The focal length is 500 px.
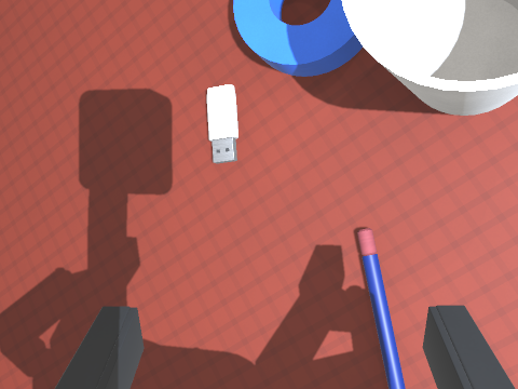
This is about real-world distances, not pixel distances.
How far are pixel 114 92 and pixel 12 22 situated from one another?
98 millimetres

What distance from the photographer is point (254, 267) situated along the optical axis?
0.26 m

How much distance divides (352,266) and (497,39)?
0.396 ft

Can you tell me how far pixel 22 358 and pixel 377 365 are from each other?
213 mm

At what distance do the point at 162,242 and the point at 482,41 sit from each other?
188 millimetres

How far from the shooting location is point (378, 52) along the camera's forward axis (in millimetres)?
153

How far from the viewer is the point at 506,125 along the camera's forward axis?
0.22m

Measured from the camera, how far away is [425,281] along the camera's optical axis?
0.22 meters

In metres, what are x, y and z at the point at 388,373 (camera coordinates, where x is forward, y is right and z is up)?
(0.221, 0.058, -0.080)

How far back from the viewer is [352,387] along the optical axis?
0.23 metres

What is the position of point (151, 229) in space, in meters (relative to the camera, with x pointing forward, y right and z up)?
(0.279, -0.060, -0.020)

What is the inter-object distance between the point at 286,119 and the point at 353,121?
0.113ft

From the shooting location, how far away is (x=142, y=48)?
29.0cm

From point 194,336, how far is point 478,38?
0.20m

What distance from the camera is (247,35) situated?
245mm

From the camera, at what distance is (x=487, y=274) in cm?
21.5

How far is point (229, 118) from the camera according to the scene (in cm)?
25.8

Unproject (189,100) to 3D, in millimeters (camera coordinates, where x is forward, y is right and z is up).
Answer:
(276, -39, 52)

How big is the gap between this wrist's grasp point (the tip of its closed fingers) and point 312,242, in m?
0.11
